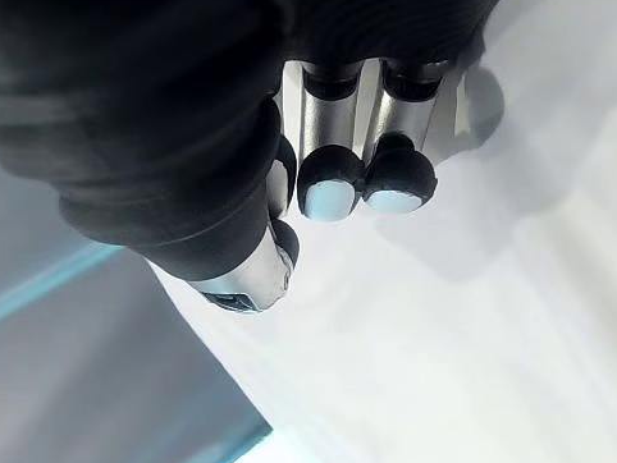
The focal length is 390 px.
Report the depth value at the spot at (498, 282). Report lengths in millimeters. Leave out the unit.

140

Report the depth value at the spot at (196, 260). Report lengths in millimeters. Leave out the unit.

70

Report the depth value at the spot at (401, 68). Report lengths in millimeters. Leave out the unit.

111

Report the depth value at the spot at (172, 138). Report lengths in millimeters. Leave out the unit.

50

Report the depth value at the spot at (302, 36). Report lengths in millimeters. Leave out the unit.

78

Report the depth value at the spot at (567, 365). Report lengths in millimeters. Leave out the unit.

134

